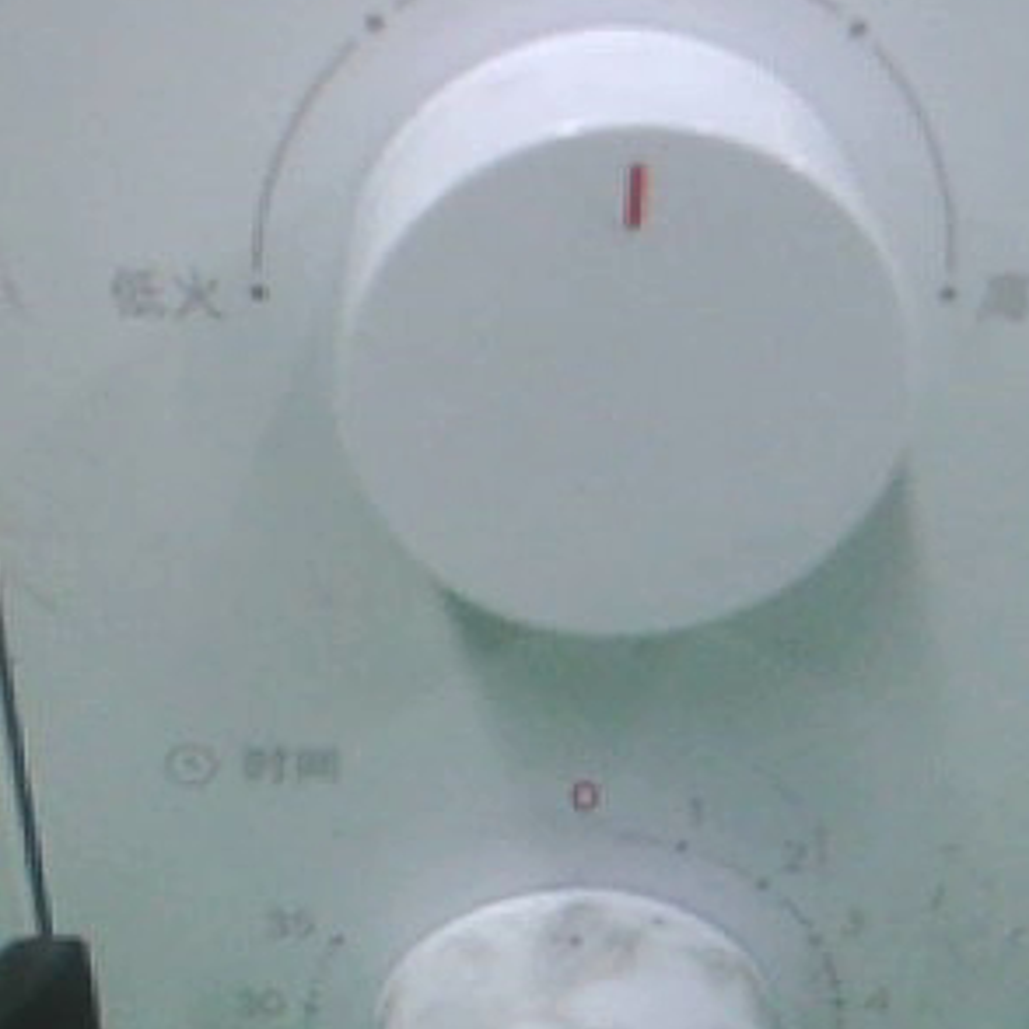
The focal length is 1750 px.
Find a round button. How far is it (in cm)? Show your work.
Pixel: (631, 320)
Edge pixels: (490, 60), (731, 611)
Span in pixels = sqrt((731 - 490)**2 + (611 - 60)**2) = 601 px
True span ~ 3.9 cm
Depth = focal length * true span / span in pixels = 1750 * 3.9 / 601 = 11.4 cm
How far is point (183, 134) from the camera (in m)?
0.115
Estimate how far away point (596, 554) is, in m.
0.114
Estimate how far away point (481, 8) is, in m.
0.112
